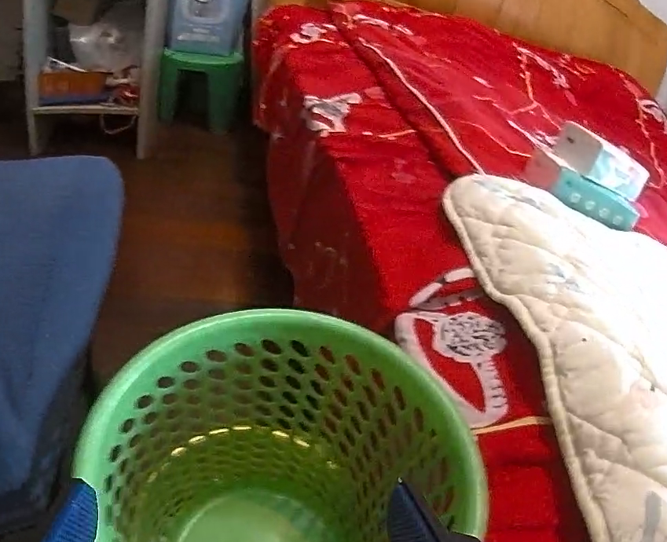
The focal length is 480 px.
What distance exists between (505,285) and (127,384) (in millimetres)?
322

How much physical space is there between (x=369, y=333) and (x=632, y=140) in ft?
4.935

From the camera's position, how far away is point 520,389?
1.162 feet

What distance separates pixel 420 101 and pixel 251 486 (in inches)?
24.43

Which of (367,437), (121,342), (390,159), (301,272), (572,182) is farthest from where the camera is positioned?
(121,342)

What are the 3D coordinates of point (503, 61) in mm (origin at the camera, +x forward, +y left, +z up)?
(1286, -518, 630)

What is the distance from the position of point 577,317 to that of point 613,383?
68 mm

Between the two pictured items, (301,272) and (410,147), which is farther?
(301,272)

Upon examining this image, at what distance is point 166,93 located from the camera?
1470 millimetres

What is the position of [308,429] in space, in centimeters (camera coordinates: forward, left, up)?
(44.6, 2.2, -15.0)

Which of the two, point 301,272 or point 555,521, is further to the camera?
point 301,272

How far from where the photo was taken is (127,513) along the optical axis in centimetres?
29.4

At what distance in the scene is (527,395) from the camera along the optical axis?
0.348 metres

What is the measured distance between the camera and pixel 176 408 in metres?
0.357

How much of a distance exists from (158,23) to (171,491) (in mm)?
1319

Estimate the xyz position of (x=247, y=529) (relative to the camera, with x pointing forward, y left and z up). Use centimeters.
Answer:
(45.4, 8.5, -27.1)

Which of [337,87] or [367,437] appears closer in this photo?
[367,437]

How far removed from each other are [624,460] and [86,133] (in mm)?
1606

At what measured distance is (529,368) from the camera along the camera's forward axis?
36.4 cm

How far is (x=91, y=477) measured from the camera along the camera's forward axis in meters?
0.242

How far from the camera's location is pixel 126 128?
129.1 cm

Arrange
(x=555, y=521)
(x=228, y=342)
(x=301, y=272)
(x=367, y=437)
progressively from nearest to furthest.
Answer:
(x=555, y=521), (x=228, y=342), (x=367, y=437), (x=301, y=272)

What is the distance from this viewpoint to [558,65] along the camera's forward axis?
1.482 meters
